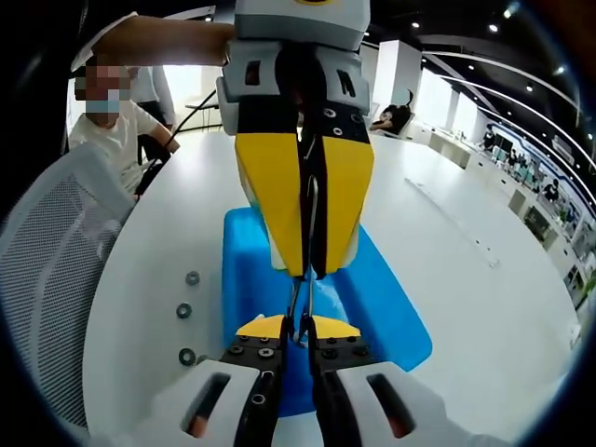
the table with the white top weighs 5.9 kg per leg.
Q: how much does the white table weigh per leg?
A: 5.9 kg per leg
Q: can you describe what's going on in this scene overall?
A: this is a wide-angle view of a white table in a bright office or lab, with two yellow and black grippers meeting over a blue tray. a few small metal rings lie on the table to the left, and a person wearing a face mask sits nearby. more people and workstations are visible in the background.
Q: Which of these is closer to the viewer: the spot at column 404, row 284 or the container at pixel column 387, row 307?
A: The container at pixel column 387, row 307, I think.
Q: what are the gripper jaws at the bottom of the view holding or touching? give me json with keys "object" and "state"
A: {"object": "thin metal piece", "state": "appears to be held or touched between the jaw tips"}
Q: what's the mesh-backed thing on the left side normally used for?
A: it's a chair, so it's normally used for sitting on.
